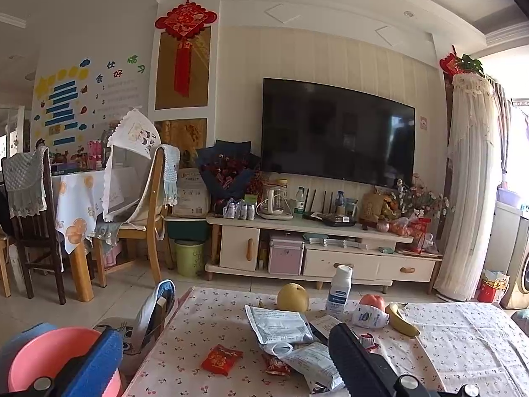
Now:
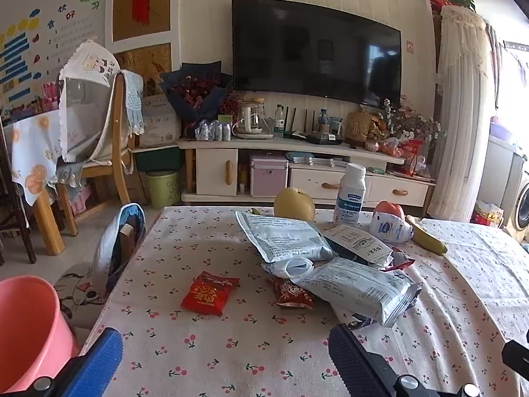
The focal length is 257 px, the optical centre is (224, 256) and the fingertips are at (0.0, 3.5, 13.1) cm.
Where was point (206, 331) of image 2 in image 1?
[215, 384]
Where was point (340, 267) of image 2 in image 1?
[313, 350]
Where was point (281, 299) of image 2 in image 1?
[269, 368]
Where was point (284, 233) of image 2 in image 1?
[278, 323]
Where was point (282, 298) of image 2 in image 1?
[269, 368]
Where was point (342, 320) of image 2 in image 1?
[309, 386]
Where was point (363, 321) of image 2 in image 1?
[324, 388]
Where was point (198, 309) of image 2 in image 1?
[212, 369]
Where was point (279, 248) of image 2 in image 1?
[272, 334]
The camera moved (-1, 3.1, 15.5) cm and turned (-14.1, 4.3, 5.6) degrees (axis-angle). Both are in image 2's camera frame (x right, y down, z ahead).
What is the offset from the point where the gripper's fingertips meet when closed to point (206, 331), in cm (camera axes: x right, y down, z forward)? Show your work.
In image 1: (215, 384)
Lens distortion: too large to triangulate
Depth by eye ≈ 28.1 cm
Right of the camera ≈ -2.1 cm
Down from the camera ≈ 8.5 cm
Offset = (right, down, depth) - fingertips = (-2.1, 8.5, 28.1) - (0.0, 3.5, 13.1) = (-2.1, 5.0, 15.0) cm
Is that point where the fingertips would close? no
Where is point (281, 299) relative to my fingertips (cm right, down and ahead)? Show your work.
In image 1: (269, 368)
Lens distortion: too large to triangulate
Depth by eye ≈ 29.5 cm
Right of the camera ≈ 6.7 cm
Down from the camera ≈ 5.0 cm
Offset = (right, down, depth) - fingertips = (6.7, 5.0, 29.5) - (0.0, 3.5, 13.1) = (6.7, 1.5, 16.4) cm
Is that point where the fingertips would close? no
